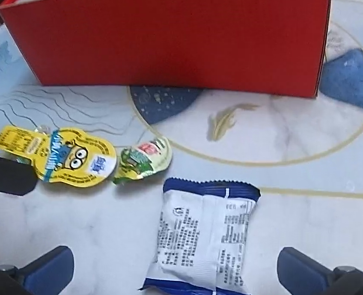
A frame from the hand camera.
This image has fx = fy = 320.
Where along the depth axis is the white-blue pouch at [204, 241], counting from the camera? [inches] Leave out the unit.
7.1

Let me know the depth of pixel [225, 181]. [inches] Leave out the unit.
8.2

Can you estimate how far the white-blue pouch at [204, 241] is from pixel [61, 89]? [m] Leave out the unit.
0.229

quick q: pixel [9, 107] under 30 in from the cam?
Yes

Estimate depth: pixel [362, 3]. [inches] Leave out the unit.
13.8

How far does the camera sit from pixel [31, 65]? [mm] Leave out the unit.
303

